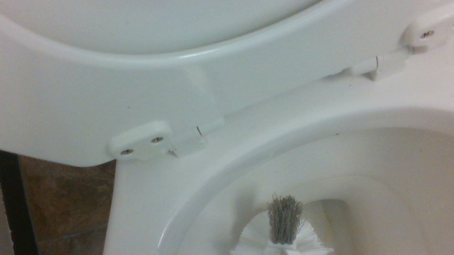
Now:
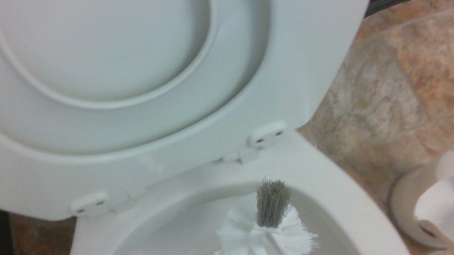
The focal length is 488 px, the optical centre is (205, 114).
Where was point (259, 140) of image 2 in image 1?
[425, 34]
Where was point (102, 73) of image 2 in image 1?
out of view
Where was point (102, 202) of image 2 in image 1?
[161, 137]
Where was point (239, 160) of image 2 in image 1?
[370, 75]
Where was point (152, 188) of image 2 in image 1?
[230, 119]
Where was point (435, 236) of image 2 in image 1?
out of view
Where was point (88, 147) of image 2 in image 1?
[143, 38]
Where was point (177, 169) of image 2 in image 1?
[281, 84]
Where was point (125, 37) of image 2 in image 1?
out of view
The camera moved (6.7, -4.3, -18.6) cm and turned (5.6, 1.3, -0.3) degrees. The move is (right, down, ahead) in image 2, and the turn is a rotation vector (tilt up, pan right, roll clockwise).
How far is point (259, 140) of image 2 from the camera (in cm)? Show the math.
Match in image 1: (425, 34)
Lens distortion: small
With the camera's turn undone = (425, 34) rotated by (-5.6, -1.3, 0.3) degrees = (410, 84)
Shift in x = 410 − 259 = 151 px
Pixels from centre = 410 − 205 = 205 px
Depth = (focal length × move right − pixels from centre × move ahead) ÷ shift = (488 × 6.7 − 205 × (-18.6)) ÷ 151 = (3269.6 − (-3813)) ÷ 151 = 7082.6 ÷ 151 = 46.9 cm
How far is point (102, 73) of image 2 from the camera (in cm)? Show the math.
Match in image 1: out of view, so can't triangulate
Depth ≈ 37.3 cm
